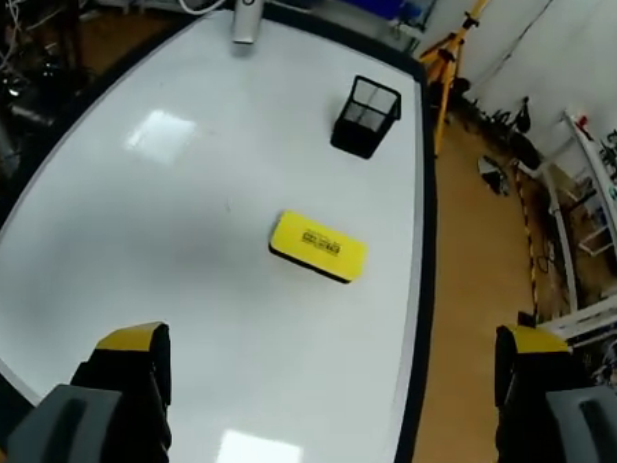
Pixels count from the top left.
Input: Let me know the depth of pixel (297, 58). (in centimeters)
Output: 54.2 centimeters
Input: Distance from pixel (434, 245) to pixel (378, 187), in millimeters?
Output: 126 millimeters
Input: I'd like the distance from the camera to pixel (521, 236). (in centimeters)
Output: 166.2 centimeters
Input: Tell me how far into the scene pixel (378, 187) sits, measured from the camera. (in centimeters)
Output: 43.2 centimeters
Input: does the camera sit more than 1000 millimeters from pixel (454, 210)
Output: yes
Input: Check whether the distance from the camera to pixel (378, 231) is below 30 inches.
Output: yes
